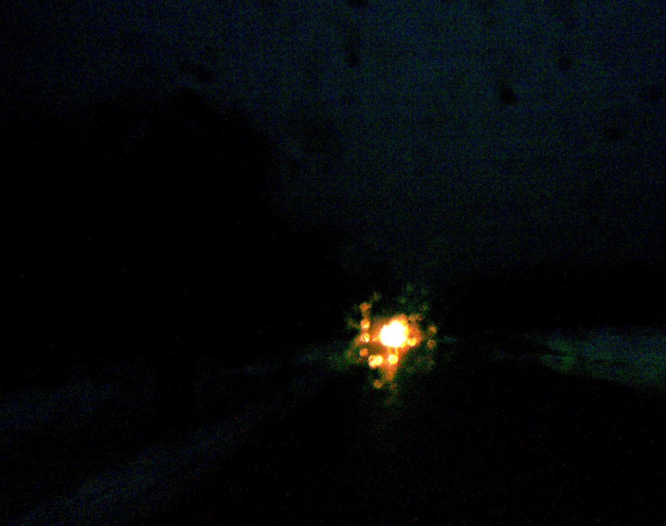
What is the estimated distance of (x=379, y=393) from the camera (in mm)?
10409

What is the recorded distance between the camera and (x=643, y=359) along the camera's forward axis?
49.7ft

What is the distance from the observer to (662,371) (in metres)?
12.2

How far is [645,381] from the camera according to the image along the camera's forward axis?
11795 millimetres

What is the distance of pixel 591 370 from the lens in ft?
51.6

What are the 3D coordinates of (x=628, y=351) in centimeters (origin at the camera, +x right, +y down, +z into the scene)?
(1439, 406, 1759)

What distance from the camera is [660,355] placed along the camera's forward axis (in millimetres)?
15075

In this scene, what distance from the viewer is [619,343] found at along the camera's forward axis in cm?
2095

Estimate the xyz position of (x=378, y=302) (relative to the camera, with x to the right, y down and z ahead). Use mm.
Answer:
(9177, 7174, 76100)

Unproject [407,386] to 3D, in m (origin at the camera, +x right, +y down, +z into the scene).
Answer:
(2.21, 3.48, 11.19)

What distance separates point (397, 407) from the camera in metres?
8.35

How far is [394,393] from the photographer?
9.88 metres
